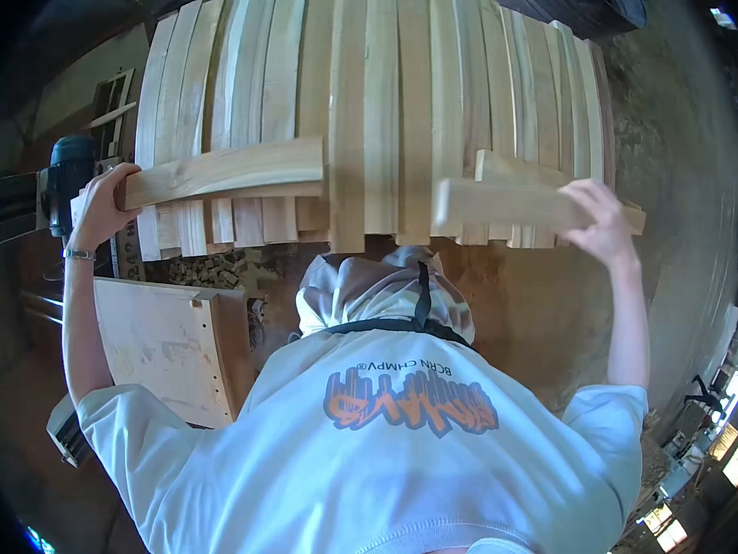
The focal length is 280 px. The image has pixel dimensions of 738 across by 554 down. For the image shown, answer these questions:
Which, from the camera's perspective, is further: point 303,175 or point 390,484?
point 303,175

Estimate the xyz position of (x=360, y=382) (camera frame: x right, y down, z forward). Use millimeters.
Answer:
(-10, 115, 296)

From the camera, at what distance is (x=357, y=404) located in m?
0.264

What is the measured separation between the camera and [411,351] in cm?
35.5

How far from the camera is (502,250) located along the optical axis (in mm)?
1407

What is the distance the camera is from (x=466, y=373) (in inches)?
12.67

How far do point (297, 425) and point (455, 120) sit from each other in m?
0.427

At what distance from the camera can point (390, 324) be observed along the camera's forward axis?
0.426m

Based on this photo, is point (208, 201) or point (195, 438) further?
point (208, 201)

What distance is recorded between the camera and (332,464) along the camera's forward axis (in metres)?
0.179

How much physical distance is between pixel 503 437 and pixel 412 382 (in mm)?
113

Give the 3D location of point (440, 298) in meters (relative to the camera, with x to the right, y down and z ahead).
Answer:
(0.123, 0.036, 0.479)

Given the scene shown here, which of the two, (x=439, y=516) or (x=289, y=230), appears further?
(x=289, y=230)

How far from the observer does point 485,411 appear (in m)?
0.262

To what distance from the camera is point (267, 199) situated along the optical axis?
363mm

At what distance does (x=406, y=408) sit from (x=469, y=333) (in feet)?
0.927

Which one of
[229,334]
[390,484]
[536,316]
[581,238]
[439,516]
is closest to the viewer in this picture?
[439,516]

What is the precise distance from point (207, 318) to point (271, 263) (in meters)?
0.836

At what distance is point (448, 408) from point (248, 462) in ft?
0.648

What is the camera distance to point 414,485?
15.8cm

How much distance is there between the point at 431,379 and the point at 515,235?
265 mm

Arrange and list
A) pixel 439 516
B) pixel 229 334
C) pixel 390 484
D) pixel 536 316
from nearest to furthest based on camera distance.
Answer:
pixel 439 516
pixel 390 484
pixel 229 334
pixel 536 316

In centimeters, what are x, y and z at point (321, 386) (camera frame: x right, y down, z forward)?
(-5.2, 11.7, 28.6)
